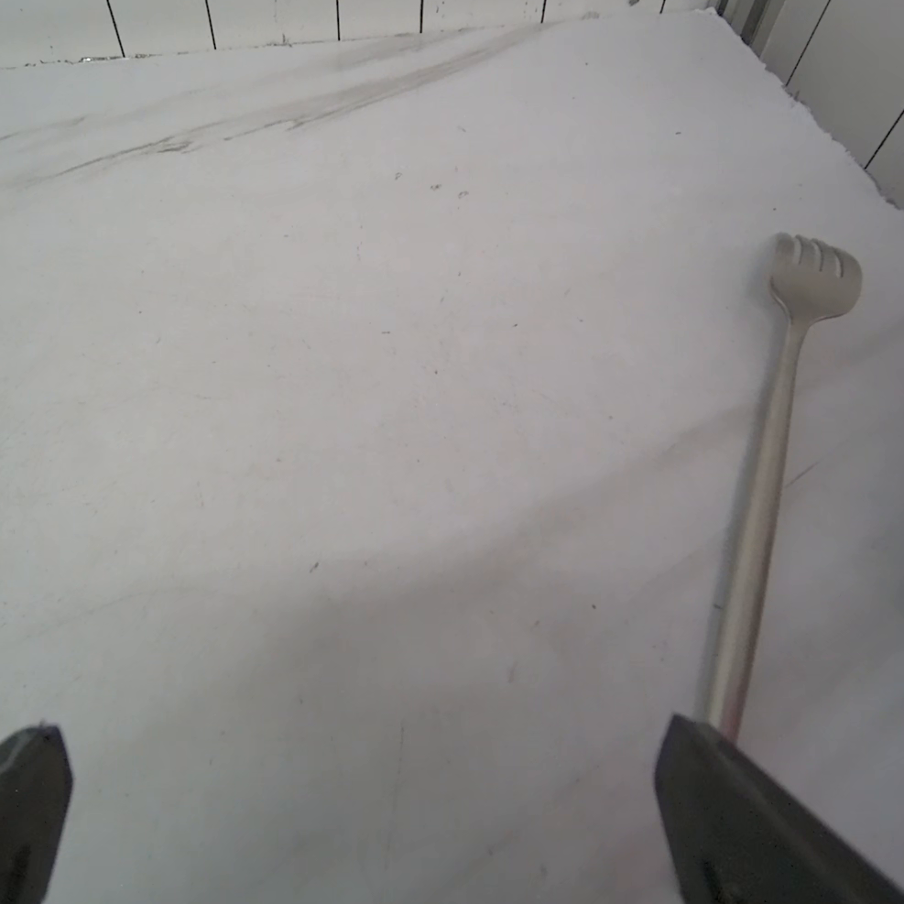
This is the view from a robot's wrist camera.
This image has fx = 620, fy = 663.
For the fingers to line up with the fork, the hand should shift 7 in to the right.
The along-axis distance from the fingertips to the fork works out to 7 in.
